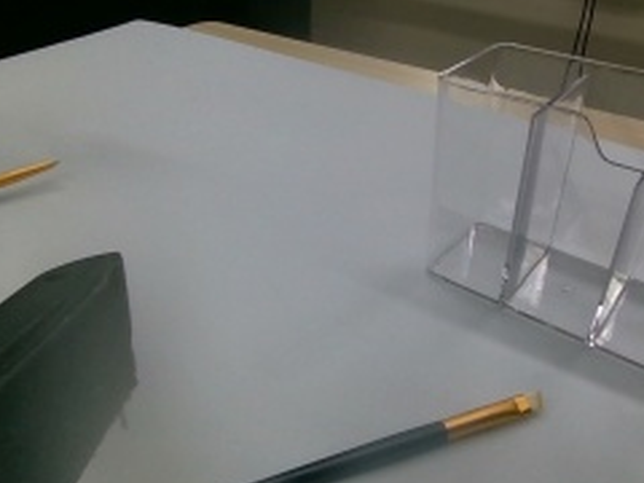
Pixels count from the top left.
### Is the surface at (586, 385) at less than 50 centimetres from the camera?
Yes

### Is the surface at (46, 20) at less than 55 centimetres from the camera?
No

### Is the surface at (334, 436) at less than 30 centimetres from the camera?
Yes

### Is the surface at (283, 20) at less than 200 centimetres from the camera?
Yes

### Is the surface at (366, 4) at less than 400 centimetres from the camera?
Yes

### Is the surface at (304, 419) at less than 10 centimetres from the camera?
No

